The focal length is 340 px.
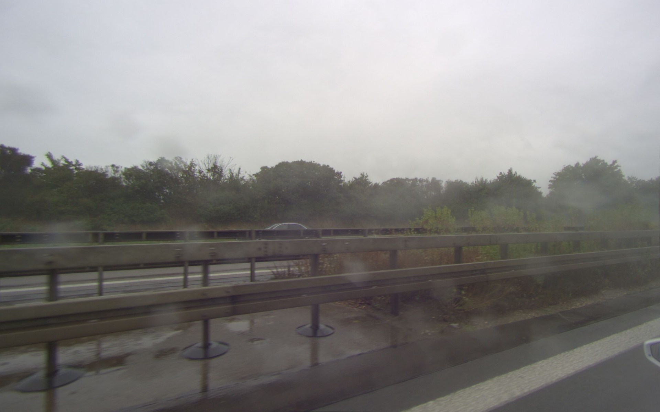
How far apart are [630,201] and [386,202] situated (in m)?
27.5

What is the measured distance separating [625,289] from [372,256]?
17.6ft

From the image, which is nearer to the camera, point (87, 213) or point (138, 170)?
point (87, 213)

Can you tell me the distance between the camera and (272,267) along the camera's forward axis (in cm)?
785

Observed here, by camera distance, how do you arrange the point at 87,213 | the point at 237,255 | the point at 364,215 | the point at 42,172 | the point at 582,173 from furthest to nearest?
the point at 582,173 → the point at 364,215 → the point at 42,172 → the point at 87,213 → the point at 237,255

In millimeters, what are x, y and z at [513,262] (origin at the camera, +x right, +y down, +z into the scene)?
(3078, 877, 5768)

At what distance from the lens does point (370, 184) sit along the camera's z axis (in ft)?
127

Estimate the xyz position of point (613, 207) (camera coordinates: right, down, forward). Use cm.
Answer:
(740, -3, 891)

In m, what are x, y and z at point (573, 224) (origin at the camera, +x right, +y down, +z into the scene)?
(5.68, 0.35, 7.97)

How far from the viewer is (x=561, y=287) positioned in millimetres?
6801

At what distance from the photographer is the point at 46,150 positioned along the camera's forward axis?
2527cm

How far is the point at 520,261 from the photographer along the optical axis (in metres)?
5.97

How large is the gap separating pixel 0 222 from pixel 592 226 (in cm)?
2889

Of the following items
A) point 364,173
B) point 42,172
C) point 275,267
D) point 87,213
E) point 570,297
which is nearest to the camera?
point 570,297

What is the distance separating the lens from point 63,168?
2548 centimetres

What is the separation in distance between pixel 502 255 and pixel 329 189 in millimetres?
28376

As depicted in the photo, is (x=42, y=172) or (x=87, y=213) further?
(x=42, y=172)

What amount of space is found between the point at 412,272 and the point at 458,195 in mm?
43846

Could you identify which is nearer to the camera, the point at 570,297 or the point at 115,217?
the point at 570,297

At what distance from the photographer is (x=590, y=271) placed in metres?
7.93

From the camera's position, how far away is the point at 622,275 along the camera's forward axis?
26.3 feet

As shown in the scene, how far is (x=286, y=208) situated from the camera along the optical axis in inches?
1205

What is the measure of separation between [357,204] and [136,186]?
65.1ft
